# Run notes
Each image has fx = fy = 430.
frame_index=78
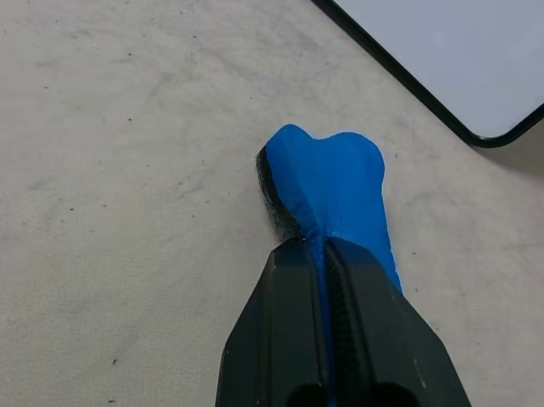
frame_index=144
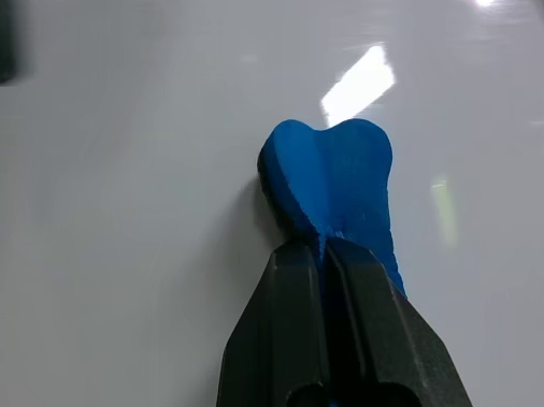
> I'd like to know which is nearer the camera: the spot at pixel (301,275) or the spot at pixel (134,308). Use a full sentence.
Checking the spot at pixel (301,275) against the spot at pixel (134,308), the one with less depth is the spot at pixel (301,275).
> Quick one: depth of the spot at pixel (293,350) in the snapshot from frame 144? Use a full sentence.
The spot at pixel (293,350) in the snapshot from frame 144 appears at a camera distance of 6.1 centimetres.
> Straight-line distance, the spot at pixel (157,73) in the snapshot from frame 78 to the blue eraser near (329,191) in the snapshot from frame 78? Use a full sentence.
The spot at pixel (157,73) in the snapshot from frame 78 and the blue eraser near (329,191) in the snapshot from frame 78 sit about 7.5 centimetres from each other.
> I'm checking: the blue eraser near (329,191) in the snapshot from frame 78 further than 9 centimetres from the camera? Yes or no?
Yes.
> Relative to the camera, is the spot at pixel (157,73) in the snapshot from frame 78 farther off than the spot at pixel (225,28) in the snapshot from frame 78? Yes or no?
No.
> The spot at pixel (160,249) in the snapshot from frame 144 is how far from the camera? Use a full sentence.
The spot at pixel (160,249) in the snapshot from frame 144 appears at a camera distance of 11.1 centimetres.
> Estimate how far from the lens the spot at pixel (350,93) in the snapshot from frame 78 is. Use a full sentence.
Seen from the camera, the spot at pixel (350,93) in the snapshot from frame 78 lies at a depth of 17.8 centimetres.
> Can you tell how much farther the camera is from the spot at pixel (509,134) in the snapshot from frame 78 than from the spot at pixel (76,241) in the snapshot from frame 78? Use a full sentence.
The depth gap between the spot at pixel (76,241) in the snapshot from frame 78 and the farther spot at pixel (509,134) in the snapshot from frame 78 is 7.3 centimetres.
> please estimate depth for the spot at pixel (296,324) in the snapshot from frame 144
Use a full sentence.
Seen from the camera, the spot at pixel (296,324) in the snapshot from frame 144 lies at a depth of 6.5 centimetres.
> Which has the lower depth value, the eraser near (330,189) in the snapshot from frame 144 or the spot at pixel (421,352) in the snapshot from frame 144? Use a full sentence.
Looking at the eraser near (330,189) in the snapshot from frame 144 and the spot at pixel (421,352) in the snapshot from frame 144, what sits nearer the lens is the spot at pixel (421,352) in the snapshot from frame 144.
